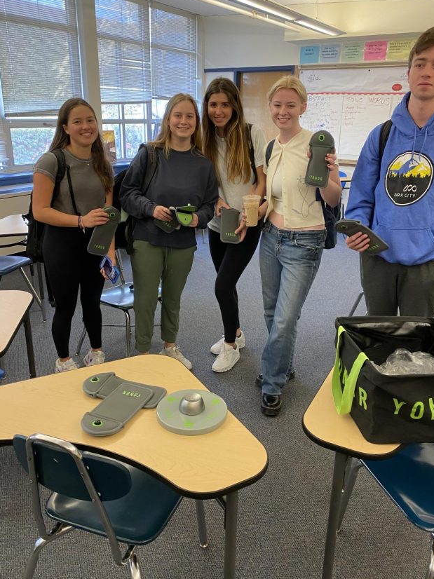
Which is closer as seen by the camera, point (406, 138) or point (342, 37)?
point (406, 138)

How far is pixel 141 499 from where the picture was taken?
1299mm

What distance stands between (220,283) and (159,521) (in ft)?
4.94

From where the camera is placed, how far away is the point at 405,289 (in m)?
1.77

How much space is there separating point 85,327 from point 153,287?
21.1 inches

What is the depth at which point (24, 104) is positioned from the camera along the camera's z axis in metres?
4.89

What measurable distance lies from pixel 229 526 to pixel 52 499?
0.52 m

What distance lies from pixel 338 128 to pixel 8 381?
554 cm

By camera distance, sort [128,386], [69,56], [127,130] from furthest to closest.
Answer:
[127,130] → [69,56] → [128,386]

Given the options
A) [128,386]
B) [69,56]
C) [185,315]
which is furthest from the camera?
[69,56]

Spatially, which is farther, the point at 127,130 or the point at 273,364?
the point at 127,130

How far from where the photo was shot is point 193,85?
743 cm

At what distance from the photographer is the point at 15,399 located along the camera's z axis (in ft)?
4.38

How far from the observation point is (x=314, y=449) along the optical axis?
7.12 ft

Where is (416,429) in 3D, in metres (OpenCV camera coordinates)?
(0.47, 0.33, 1.11)

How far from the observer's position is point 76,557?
5.24 feet

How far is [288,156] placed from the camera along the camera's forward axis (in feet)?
6.90

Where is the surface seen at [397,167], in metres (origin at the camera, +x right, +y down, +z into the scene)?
(0.66, -0.44, 1.72)

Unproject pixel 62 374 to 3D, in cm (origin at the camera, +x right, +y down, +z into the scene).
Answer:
(-49, 27, 147)

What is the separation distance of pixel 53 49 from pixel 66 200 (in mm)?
3715

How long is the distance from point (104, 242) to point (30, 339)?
0.55 meters

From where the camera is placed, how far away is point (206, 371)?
2810mm
